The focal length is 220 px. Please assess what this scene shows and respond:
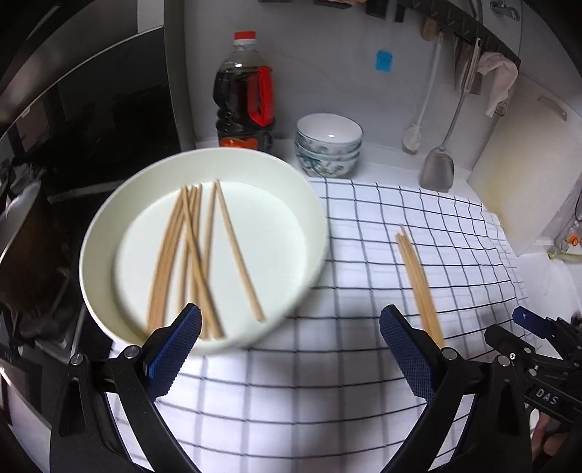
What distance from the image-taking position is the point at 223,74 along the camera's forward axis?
24.1 cm

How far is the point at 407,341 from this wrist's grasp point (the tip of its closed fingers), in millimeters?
73

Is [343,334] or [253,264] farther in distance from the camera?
[253,264]

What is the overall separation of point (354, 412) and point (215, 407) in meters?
0.137

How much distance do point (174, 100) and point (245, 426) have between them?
445 millimetres

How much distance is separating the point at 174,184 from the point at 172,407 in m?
0.305

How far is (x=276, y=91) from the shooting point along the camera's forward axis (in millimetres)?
345

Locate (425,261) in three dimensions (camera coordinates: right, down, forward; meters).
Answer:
(0.204, 0.027, 0.296)

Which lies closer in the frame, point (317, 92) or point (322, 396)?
point (322, 396)

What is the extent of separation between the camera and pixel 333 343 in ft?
0.717

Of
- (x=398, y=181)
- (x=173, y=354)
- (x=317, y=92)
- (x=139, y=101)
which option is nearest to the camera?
(x=173, y=354)

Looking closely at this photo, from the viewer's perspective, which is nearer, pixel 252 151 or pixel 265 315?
pixel 265 315

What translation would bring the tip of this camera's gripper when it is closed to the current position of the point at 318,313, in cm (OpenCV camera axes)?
(3.1, 4.3, 11.0)

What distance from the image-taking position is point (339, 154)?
32.6 cm

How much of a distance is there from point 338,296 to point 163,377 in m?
0.218

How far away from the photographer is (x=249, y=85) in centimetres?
25.5

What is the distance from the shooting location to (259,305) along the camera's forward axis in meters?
0.219

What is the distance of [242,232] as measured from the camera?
0.276m

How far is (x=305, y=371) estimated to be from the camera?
19.8 centimetres

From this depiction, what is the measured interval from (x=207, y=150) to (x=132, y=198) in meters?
0.133

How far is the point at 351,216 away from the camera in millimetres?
338

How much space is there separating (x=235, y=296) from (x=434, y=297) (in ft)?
0.853

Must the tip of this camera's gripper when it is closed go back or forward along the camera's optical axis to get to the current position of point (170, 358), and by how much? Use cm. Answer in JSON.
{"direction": "back", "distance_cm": 5.9}

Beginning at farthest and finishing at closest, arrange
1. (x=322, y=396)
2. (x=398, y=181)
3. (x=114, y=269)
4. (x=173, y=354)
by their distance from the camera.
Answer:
(x=398, y=181) > (x=114, y=269) > (x=322, y=396) > (x=173, y=354)

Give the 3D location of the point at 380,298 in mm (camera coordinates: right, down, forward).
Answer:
(111, 69, 256)

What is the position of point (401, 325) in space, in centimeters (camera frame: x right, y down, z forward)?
(4.9, 3.6, 8.6)

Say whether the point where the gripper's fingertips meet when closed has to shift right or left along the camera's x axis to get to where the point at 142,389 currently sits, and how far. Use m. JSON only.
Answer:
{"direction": "left", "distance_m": 0.045}
